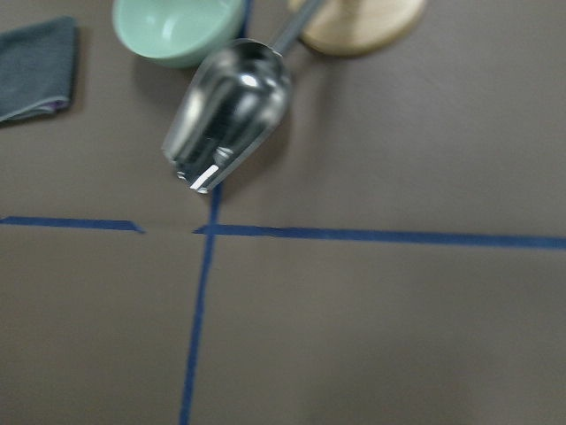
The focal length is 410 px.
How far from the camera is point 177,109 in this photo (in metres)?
0.42

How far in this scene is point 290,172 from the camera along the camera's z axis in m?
0.38

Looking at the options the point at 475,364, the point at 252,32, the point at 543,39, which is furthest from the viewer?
the point at 252,32

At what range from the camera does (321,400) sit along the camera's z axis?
1.106 ft

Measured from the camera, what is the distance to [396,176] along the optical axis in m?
0.35

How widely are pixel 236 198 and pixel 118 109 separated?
0.17m

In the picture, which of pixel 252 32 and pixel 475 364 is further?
pixel 252 32

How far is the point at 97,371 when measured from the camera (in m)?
0.40

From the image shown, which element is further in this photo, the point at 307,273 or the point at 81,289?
the point at 81,289

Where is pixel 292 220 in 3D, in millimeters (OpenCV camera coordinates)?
(7, 9, 369)

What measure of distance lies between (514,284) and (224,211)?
252 mm

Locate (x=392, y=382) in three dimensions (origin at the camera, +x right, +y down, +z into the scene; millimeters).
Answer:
(86, 136, 325)

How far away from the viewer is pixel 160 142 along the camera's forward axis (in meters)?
0.42

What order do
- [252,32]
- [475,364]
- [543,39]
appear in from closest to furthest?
[475,364] < [543,39] < [252,32]

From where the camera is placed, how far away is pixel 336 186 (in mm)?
363

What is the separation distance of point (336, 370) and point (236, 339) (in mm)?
91

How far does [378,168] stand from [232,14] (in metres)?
0.20

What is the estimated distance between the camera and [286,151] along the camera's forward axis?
382 mm

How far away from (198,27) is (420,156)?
267 mm

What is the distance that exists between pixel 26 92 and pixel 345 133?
14.97 inches

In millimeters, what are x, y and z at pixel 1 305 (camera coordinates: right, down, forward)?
(-307, 102, 441)

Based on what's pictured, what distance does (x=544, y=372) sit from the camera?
29.9 cm

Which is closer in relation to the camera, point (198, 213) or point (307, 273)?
point (307, 273)
